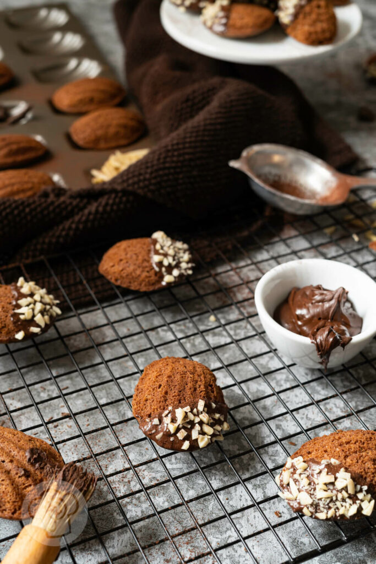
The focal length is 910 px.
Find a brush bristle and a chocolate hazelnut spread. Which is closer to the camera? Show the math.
Brush bristle: at (65, 498), depth ≈ 47.0 cm
Chocolate hazelnut spread: at (320, 317), depth ≈ 54.4 cm
Depths: 47.0 < 54.4
Closer: brush bristle
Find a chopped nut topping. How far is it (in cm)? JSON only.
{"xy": [190, 424], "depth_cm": 50.6}
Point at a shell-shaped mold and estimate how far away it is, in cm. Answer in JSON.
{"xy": [68, 70], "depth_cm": 86.5}
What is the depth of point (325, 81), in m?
0.876
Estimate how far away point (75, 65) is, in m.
0.868
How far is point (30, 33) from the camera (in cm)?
91.3
